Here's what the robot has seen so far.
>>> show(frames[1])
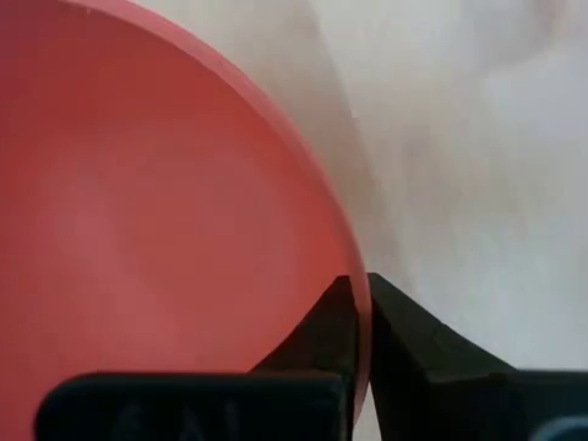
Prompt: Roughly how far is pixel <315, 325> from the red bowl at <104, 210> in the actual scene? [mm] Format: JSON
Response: {"answer_mm": 92}

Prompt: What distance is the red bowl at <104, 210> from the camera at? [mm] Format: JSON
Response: {"answer_mm": 134}

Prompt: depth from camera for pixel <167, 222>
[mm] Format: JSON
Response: {"answer_mm": 132}

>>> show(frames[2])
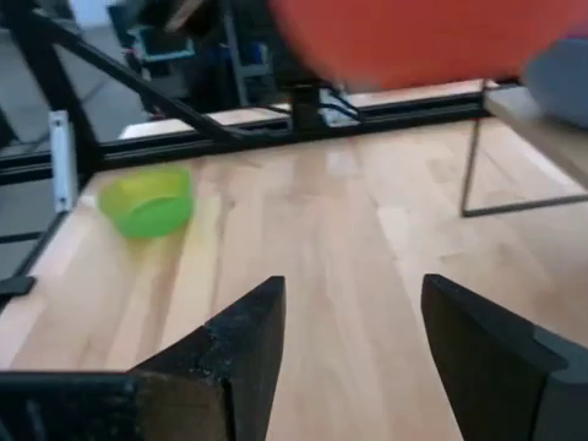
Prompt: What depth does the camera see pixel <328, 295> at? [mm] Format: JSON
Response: {"answer_mm": 376}

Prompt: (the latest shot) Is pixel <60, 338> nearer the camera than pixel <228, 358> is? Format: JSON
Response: {"answer": false}

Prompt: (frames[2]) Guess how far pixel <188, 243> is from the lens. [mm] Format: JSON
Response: {"answer_mm": 468}

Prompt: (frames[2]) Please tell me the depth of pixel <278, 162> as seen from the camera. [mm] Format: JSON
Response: {"answer_mm": 596}

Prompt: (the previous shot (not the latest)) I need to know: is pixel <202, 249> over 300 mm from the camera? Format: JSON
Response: {"answer": false}

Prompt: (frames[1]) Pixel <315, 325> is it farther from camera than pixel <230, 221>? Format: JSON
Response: {"answer": false}

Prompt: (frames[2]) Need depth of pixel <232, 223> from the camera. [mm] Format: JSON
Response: {"answer_mm": 487}

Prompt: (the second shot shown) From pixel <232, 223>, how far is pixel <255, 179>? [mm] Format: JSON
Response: {"answer_mm": 101}

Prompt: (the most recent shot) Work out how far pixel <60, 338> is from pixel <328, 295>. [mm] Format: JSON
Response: {"answer_mm": 252}

